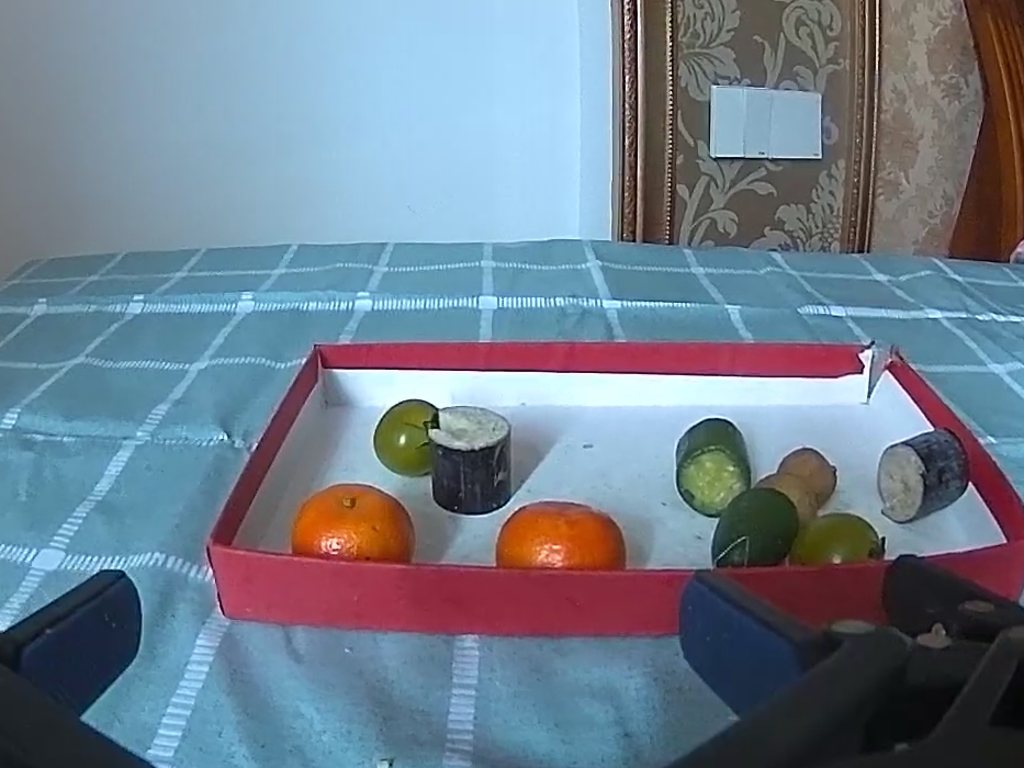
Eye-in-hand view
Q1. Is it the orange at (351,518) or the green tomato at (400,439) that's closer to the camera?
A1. the orange

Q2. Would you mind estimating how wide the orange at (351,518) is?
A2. 2.6 cm

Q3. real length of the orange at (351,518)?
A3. 4.0 cm

